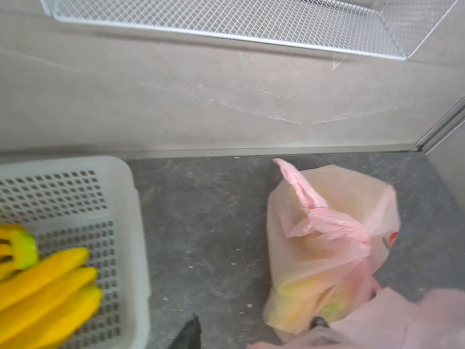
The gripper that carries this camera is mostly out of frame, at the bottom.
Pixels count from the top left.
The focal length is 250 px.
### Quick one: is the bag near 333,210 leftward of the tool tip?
no

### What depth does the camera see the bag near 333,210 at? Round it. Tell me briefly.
The bag near 333,210 sits about 35 cm away.

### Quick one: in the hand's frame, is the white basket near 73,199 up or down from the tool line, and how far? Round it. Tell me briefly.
Move 9 cm down.

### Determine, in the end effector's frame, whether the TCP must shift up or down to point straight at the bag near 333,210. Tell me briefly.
Move the gripper down.

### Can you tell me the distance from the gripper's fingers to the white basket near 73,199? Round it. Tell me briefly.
Approximately 41 cm.

